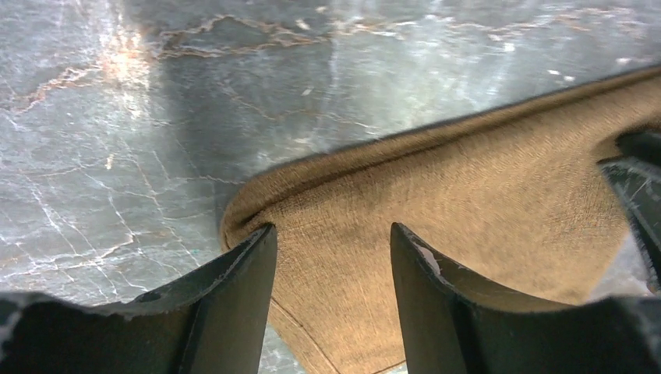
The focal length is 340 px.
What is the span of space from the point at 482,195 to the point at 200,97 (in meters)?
0.142

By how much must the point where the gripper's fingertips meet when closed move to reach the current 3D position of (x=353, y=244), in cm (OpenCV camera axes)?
(1.1, 1.0, 2.3)

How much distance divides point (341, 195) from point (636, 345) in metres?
0.120

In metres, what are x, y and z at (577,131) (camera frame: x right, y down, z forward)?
(0.116, -0.027, 0.159)

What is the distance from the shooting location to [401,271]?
12.1 centimetres

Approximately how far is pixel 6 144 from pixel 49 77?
0.091 ft

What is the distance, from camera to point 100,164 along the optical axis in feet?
0.370

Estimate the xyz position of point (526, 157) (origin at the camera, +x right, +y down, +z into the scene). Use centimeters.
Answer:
(9.3, -1.5, 16.3)

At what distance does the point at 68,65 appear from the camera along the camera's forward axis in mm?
92

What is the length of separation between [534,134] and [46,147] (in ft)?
0.622

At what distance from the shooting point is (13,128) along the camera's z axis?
99mm

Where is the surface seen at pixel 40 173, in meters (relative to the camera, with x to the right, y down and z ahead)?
(-0.097, -0.005, 0.109)

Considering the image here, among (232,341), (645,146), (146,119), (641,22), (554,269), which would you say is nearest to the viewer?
(232,341)

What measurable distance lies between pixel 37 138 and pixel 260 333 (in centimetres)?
9.4

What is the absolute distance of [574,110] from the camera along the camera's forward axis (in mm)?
155

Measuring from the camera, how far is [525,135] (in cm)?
15.4

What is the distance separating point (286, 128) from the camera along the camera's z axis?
0.406 ft

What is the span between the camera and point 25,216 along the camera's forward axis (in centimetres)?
11.8

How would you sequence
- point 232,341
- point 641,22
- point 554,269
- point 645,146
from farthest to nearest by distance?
point 554,269
point 645,146
point 641,22
point 232,341

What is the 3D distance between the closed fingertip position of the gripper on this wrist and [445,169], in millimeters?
59

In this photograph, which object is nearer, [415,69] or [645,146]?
[415,69]

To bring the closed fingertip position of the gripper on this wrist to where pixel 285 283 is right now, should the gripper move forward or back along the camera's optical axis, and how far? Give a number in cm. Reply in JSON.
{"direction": "forward", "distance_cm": 2.8}

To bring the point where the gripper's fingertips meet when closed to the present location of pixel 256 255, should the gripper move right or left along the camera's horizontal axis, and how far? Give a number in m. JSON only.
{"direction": "left", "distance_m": 0.024}

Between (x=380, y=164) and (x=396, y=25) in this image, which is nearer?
(x=396, y=25)

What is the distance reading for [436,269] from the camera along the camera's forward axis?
9.1cm

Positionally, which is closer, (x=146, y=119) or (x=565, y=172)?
(x=146, y=119)

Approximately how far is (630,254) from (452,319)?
335 millimetres
